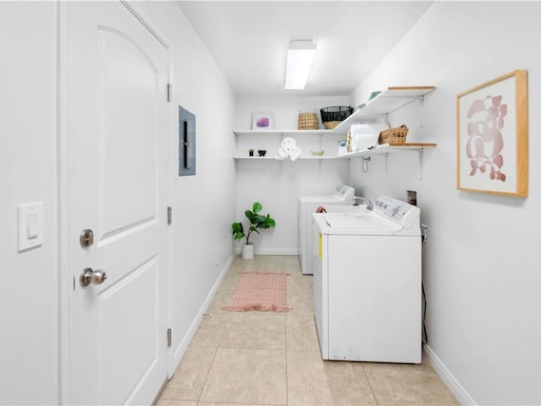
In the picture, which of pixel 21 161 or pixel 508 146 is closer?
pixel 21 161

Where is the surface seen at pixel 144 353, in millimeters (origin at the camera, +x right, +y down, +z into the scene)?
(-622, 745, 1517)

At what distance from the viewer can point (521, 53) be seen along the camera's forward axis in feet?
4.28

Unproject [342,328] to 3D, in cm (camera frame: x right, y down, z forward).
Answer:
(48, 83, 205)

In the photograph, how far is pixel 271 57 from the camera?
119 inches

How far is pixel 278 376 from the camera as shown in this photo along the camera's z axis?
1.93 metres

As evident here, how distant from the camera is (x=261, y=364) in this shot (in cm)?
204

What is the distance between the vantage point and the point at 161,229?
1.70m

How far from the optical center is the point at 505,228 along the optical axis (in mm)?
1406

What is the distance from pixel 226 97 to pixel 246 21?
5.07ft

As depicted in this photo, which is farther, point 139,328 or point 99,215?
point 139,328

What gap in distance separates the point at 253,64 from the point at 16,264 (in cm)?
296

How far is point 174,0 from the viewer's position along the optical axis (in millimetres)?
1994

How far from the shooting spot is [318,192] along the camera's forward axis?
4.70 metres

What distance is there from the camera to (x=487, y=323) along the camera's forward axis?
5.01ft

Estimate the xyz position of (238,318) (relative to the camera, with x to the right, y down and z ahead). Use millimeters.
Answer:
(-285, 1012, 2705)

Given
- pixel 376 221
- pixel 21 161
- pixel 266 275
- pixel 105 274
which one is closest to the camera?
pixel 21 161

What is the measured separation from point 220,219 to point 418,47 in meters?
2.44

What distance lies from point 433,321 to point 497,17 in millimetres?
1738

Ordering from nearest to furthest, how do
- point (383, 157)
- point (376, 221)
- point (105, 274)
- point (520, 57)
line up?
point (105, 274), point (520, 57), point (376, 221), point (383, 157)

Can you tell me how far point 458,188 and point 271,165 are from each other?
3197mm

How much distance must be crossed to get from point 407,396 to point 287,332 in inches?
37.5

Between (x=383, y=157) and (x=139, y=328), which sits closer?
(x=139, y=328)
